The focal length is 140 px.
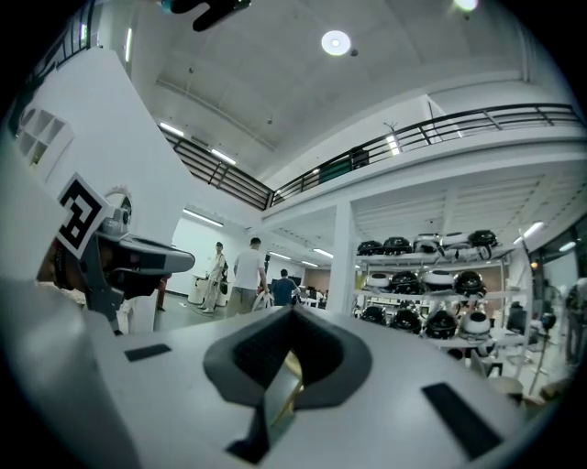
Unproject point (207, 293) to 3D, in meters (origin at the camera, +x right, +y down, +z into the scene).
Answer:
(-2.141, 1.431, 2.950)

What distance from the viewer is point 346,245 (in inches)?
65.97

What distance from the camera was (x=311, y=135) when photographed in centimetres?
349.8

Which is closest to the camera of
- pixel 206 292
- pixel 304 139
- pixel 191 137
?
pixel 206 292

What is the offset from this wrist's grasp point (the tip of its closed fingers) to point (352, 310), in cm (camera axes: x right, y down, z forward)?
(72.6, 86.6, 140.8)

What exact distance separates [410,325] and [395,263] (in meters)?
0.911

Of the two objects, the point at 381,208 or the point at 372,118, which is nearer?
the point at 381,208

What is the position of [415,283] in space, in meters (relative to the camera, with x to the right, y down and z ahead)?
(1.229, 0.487, 1.104)

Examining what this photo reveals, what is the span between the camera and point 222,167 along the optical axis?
316.1 centimetres

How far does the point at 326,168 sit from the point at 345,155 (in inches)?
19.83

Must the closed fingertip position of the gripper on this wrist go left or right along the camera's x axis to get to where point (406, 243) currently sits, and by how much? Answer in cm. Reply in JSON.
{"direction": "right", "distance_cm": 125.2}

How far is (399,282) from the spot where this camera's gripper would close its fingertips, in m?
1.608

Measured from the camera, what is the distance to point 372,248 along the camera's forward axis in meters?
1.520

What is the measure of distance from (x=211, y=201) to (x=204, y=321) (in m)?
2.674

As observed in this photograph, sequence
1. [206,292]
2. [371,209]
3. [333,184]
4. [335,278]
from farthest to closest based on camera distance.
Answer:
[206,292] → [371,209] → [333,184] → [335,278]

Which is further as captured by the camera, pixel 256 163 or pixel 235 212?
pixel 256 163

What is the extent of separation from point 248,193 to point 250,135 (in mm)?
2766

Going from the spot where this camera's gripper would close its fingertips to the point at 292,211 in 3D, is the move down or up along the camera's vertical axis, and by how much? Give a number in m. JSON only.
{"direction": "up", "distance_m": 0.565}

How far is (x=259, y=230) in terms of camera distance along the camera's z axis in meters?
4.003

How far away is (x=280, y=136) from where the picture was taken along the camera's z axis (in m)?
4.310

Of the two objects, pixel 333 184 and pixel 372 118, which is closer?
pixel 333 184

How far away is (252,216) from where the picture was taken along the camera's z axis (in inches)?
141.36

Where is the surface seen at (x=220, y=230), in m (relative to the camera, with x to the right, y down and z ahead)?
(-2.327, -0.173, 4.059)

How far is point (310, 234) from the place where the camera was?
418.4cm

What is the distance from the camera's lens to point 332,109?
2687 mm

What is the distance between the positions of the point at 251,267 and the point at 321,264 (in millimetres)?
5600

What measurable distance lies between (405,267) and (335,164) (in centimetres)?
232.8
